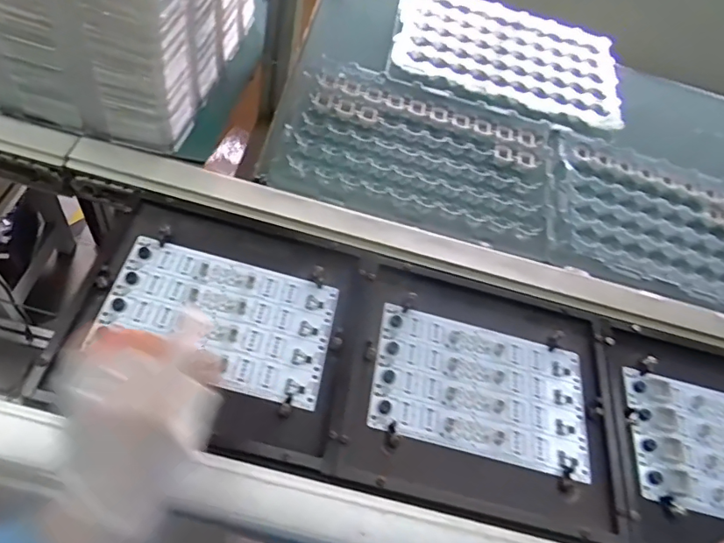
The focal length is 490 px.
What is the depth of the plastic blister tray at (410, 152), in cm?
61.7
